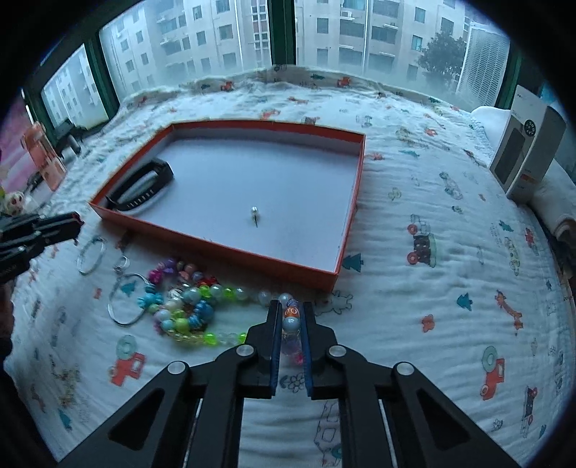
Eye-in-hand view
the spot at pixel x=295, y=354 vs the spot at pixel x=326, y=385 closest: The spot at pixel x=326, y=385.
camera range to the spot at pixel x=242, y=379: 64 millimetres.
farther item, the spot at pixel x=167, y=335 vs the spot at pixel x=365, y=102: The spot at pixel x=365, y=102.
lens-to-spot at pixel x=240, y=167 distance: 237 millimetres.
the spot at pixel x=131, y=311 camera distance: 146 millimetres.
